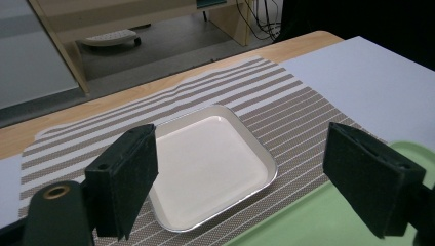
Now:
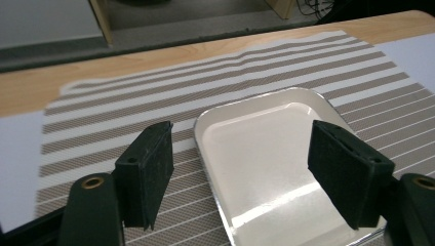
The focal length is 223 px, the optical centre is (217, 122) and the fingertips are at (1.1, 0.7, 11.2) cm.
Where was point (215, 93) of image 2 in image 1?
[153, 119]
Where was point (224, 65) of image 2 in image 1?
[162, 97]
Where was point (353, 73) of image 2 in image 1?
[259, 87]
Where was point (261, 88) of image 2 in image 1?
[187, 110]
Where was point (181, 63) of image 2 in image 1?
[130, 101]
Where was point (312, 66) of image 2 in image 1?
[229, 87]
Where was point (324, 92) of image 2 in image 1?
[236, 105]
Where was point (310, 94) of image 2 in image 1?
[222, 109]
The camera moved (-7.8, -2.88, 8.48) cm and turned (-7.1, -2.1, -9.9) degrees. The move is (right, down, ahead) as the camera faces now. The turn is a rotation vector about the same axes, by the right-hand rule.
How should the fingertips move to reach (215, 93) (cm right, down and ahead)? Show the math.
Same point in image 1: (153, 119)
Lens distortion: small
With the camera's turn undone = (153, 119) rotated by (7.1, 2.1, 9.9) degrees = (165, 81)
Shift in x = 165 - 215 = -50 px
Pixels from centre = 165 - 217 = -52 px
Depth = (focal length * move right - pixels from centre * move ahead) / shift = (223 * (-7.8) - (-52) * 8.48) / (-50) = (-1739.4 - (-440.96)) / (-50) = -1298.44 / (-50) = 26.0 cm
Right of the camera ~ -0.1 cm
Down from the camera ~ -3.3 cm
From the fingertips = (right, down, depth) - fingertips = (-0.1, -3.3, 26.0) - (1.1, 0.7, 11.2) = (-1.2, -4.0, 14.8) cm
Would closing now pinch that exact spot? no
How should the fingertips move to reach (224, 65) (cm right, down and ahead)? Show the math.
Same point in image 1: (162, 97)
Lens distortion: small
With the camera's turn undone = (162, 97) rotated by (7.1, 2.1, 9.9) degrees = (177, 60)
Shift in x = 177 - 224 = -47 px
Pixels from centre = 177 - 217 = -40 px
Depth = (focal length * move right - pixels from centre * move ahead) / shift = (223 * (-7.8) - (-40) * 8.48) / (-47) = (-1739.4 - (-339.2)) / (-47) = -1400.2 / (-47) = 29.8 cm
Right of the camera = (x - centre x) * depth / focal length = (224 - 217) * 29.8 / 223 = 0.9 cm
Down from the camera = (y - centre y) * depth / focal length = (65 - 122) * 29.8 / 223 = -7.6 cm
From the fingertips = (right, down, depth) - fingertips = (0.9, -7.6, 29.8) - (1.1, 0.7, 11.2) = (-0.2, -8.3, 18.6) cm
Would closing now pinch that exact spot? no
